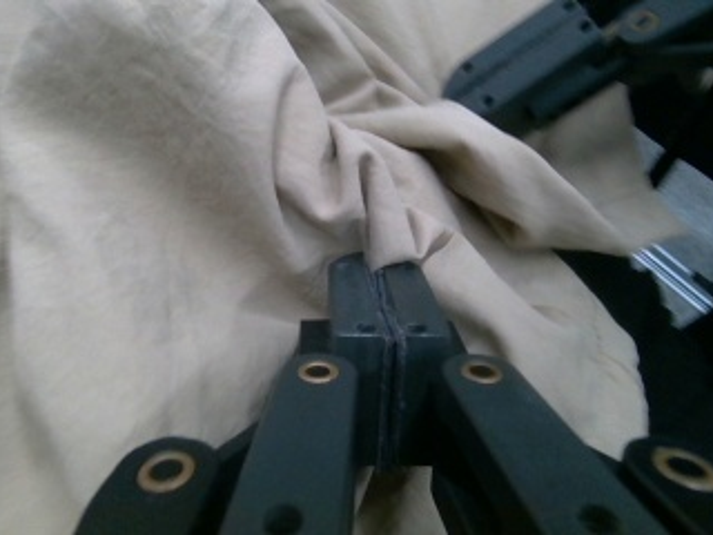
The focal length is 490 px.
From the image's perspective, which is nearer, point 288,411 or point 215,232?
point 288,411

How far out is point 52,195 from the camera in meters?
0.094

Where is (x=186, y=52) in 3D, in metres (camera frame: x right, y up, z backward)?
(-0.033, 0.041, -0.090)

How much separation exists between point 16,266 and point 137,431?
0.134ft

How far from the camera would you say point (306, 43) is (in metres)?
0.137

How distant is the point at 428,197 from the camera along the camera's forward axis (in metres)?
0.118

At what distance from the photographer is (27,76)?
0.312 feet

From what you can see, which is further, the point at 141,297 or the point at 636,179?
the point at 636,179

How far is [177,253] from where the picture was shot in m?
0.097

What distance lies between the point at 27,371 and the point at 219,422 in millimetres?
36

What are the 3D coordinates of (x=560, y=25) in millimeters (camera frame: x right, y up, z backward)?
(47, 56, -115)

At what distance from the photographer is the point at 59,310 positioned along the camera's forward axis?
8.8 cm

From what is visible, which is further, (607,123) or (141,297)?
(607,123)

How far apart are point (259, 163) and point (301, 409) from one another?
2.02 inches

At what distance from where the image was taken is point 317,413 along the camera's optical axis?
60mm

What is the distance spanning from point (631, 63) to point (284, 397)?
112 millimetres

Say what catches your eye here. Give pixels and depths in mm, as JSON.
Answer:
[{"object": "tan cloth", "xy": [183, 224], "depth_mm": 98}]

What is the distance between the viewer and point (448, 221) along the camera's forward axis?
0.385 ft
